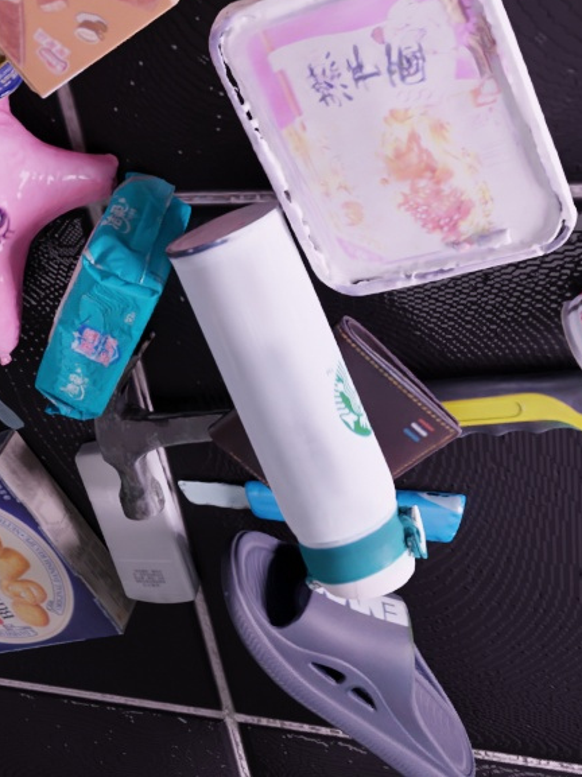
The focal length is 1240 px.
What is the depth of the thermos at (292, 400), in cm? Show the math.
Opposite edges: (219, 216), (383, 596)
True size parallel to the image plane ≈ 22.8 cm
Size in pixels = √((383 − 219)² + (596 − 216)²) = 414 px
Depth = focal length × true size / size in pixels = 1240 × 22.8 / 414 = 68.3 cm
